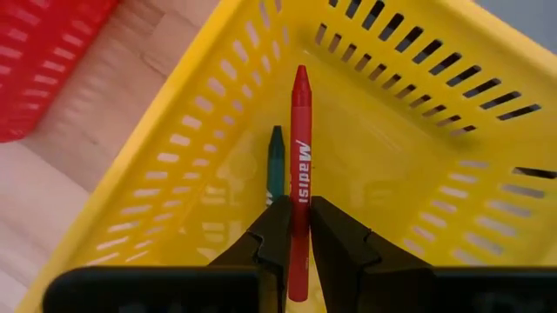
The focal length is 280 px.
**So how far away from us is the surface at <484, 67> in this picture?**
The camera sees the surface at <484, 67> at a depth of 86 millimeters.

**Range to the surface at <117, 73>?**
The distance between the lens and the surface at <117, 73> is 139 millimeters.

**The surface at <382, 157> — depth?**
The surface at <382, 157> is at a depth of 130 millimeters.

**Would the surface at <520, 15> be more than 200 millimeters from the camera in this shot?**
no

**From where this photo was taken, how far away is the surface at <66, 224>?**
The camera's distance to the surface at <66, 224> comes out to 139 millimeters.

**Guess how far the surface at <356, 156> is from the lens.**
From the viewpoint of this photo, the surface at <356, 156> is 131 millimeters away.

**Report the depth value at the surface at <402, 137>.**
From where the picture was taken, the surface at <402, 137> is about 129 millimeters away.

